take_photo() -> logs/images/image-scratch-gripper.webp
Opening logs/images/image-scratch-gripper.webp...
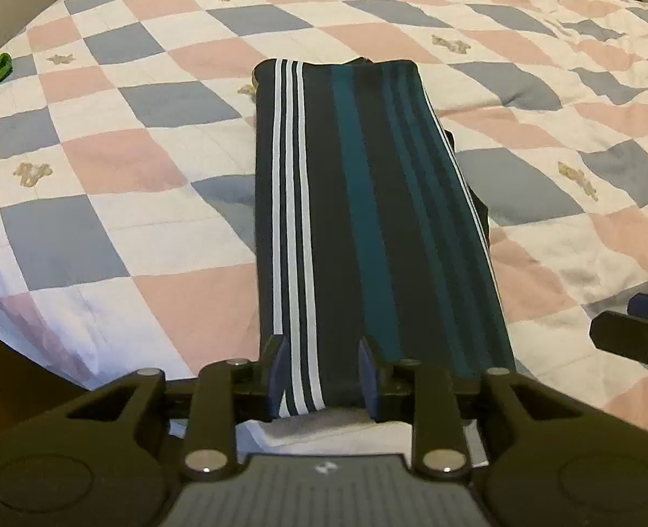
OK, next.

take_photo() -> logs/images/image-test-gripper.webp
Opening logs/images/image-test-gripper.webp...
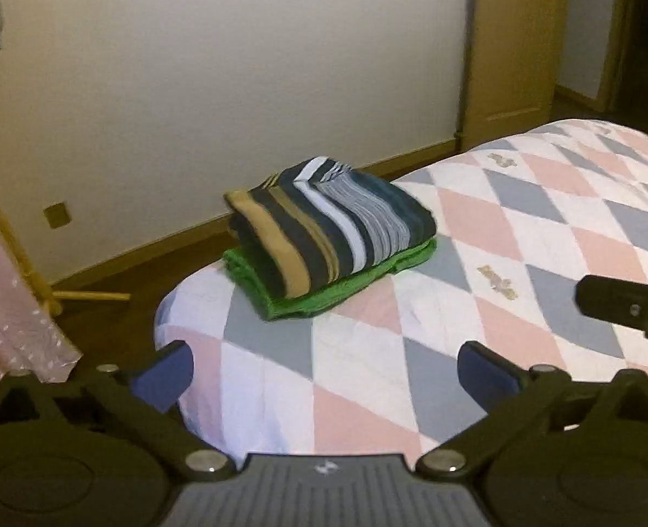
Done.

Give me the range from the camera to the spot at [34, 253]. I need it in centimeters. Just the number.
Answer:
129.7
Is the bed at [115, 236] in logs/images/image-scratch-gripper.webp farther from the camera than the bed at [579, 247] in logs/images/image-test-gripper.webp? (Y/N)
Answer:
N
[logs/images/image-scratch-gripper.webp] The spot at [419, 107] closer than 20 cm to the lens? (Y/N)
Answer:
N
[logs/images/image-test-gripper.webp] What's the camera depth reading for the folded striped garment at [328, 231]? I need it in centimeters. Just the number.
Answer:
58.5
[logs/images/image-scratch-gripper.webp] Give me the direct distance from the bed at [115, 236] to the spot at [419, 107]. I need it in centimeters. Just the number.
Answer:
41.0
